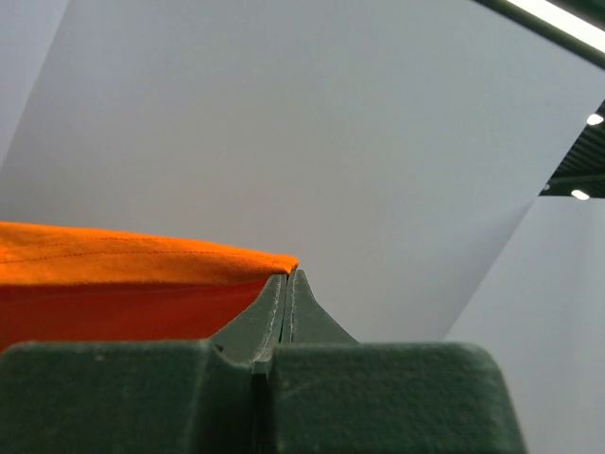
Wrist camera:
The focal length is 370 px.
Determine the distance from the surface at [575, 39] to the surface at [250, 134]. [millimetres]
756 mm
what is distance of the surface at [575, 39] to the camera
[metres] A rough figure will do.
0.81 m
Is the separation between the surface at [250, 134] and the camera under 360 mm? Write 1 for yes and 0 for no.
0
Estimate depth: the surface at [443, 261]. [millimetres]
890 mm
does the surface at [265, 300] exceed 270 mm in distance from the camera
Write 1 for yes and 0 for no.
0
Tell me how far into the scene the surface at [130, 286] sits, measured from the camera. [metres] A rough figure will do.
0.14 m
